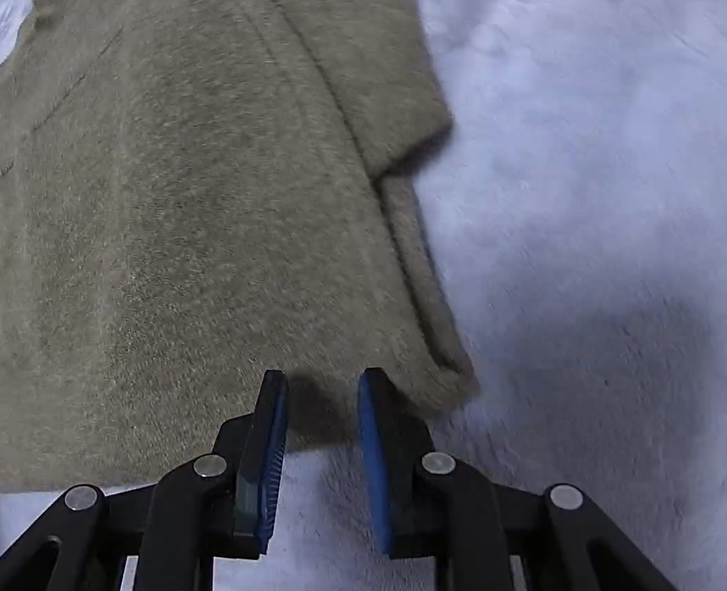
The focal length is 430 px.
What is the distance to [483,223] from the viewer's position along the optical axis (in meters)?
0.118

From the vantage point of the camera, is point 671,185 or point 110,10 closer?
point 671,185

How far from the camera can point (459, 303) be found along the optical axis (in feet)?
0.391

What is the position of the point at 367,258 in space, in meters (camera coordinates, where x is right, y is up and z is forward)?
(0.001, 0.010, 0.119)

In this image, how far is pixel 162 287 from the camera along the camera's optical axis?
0.133 metres

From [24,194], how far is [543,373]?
24.4 centimetres

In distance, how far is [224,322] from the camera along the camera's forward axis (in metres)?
0.128

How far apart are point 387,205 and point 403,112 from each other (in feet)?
0.099

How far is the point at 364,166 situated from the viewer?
12.3 centimetres

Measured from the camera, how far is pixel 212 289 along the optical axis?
130 millimetres

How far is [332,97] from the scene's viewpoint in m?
0.127

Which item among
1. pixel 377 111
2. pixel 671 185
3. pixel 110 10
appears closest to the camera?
pixel 671 185

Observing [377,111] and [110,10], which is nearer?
[377,111]

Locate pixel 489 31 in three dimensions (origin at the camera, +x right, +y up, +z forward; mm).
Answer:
(43, 85, 117)

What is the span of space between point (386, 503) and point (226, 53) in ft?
0.504

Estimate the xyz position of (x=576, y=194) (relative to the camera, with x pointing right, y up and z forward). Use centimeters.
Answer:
(6.1, 2.8, 11.0)

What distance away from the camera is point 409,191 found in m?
0.123

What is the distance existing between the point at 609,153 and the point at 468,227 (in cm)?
4.9

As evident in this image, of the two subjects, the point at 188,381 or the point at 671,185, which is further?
the point at 188,381

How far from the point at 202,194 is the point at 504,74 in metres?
0.105

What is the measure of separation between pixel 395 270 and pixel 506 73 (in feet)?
0.235

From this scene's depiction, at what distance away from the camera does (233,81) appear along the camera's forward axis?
135 mm

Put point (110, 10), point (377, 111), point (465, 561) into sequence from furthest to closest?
1. point (110, 10)
2. point (377, 111)
3. point (465, 561)
